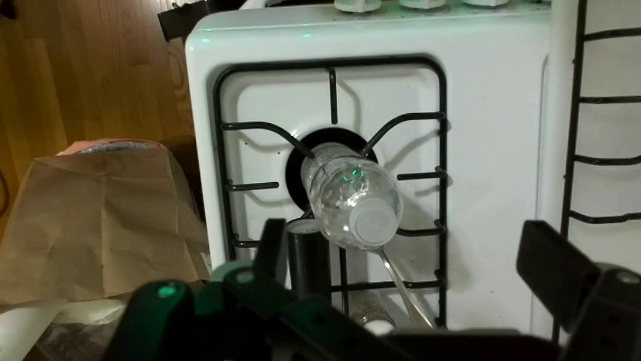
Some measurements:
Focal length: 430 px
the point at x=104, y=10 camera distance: 128.0cm
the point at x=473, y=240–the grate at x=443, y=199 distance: 6.0cm
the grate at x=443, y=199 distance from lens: 46.1cm
